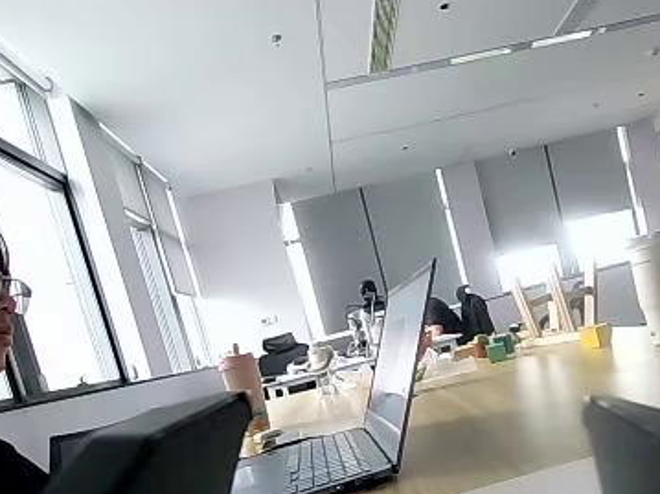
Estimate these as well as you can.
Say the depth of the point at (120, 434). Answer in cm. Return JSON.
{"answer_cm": 6.9}
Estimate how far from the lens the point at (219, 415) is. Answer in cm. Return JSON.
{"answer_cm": 8.8}
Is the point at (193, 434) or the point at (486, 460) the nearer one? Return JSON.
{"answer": "point at (193, 434)"}
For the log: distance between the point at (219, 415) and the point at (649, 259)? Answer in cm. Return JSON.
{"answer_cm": 100.1}
